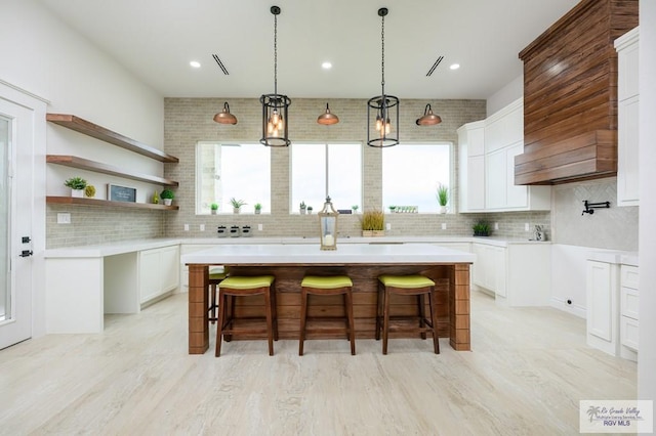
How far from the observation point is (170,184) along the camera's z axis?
524 centimetres

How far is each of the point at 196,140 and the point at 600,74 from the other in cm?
573

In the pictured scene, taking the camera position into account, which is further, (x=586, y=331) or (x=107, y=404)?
(x=586, y=331)

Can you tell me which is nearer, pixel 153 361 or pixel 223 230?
pixel 153 361

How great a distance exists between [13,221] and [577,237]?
6.16m

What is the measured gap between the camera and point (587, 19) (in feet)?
9.62

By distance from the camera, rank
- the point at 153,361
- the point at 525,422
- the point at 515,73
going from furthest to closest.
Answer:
1. the point at 515,73
2. the point at 153,361
3. the point at 525,422

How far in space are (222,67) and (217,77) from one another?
0.40 metres

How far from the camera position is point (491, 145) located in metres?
4.79

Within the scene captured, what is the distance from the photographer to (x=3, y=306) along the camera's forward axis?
9.07ft

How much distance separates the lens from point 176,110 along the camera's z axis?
549 cm

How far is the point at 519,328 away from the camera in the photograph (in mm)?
3299

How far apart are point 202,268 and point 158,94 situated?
13.8 feet

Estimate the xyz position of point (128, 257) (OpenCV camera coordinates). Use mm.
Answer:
(-2568, 508, 3811)

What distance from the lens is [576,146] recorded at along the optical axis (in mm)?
2910

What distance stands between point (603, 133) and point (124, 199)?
5707 mm

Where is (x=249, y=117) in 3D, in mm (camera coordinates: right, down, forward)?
(-1468, -1891, 5539)

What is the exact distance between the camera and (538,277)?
4.11 meters

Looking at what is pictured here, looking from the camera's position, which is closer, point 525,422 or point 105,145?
point 525,422

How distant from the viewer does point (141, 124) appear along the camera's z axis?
4.82 metres

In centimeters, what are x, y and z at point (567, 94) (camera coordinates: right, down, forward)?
(255, -132, 315)

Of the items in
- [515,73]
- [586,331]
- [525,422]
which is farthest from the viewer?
[515,73]

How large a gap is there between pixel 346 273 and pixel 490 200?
3.21 meters
